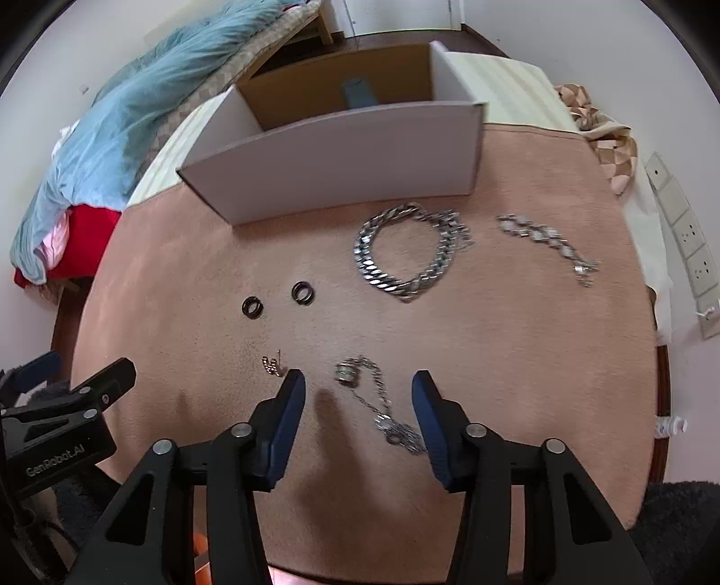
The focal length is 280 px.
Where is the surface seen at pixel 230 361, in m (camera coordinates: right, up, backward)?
(-0.079, -0.034, -0.158)

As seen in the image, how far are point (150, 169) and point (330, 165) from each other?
36.8 cm

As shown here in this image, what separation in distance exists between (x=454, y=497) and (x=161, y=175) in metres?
0.45

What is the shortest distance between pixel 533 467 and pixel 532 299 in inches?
3.92

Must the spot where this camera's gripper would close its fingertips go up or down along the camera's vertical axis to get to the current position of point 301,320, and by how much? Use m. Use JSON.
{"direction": "up", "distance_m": 0.029}

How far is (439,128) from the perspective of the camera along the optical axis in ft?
0.38

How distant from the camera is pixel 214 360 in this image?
0.527 feet

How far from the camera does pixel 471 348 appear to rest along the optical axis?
0.433 ft

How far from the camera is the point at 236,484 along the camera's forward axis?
0.178 feet

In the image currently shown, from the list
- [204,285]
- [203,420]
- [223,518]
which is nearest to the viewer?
[223,518]

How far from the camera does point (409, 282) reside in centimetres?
14.5

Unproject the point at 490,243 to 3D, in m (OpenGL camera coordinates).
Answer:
(0.079, 0.037, -0.149)

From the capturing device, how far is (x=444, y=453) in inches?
2.82

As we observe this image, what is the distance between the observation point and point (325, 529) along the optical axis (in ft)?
0.37

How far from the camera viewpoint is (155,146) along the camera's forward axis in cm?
36.1

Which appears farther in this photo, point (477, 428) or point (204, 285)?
point (204, 285)

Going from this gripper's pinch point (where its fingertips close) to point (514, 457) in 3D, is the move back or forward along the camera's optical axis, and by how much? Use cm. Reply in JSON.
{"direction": "back", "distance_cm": 6.3}

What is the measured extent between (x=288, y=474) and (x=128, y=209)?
1.301 ft

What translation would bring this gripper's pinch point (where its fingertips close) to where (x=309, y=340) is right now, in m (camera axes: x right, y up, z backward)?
(-0.028, 0.017, -0.023)

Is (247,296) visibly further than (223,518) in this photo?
Yes

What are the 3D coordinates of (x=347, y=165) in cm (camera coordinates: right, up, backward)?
(-0.6, 8.0, -14.5)

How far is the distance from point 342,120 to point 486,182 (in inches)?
4.29

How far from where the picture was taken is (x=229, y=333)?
6.49 inches

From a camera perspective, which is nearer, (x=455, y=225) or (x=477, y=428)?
(x=477, y=428)

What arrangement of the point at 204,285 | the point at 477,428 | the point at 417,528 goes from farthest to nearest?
1. the point at 204,285
2. the point at 417,528
3. the point at 477,428

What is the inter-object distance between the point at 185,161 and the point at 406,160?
0.14m

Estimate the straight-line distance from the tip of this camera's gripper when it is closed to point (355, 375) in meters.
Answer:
0.01
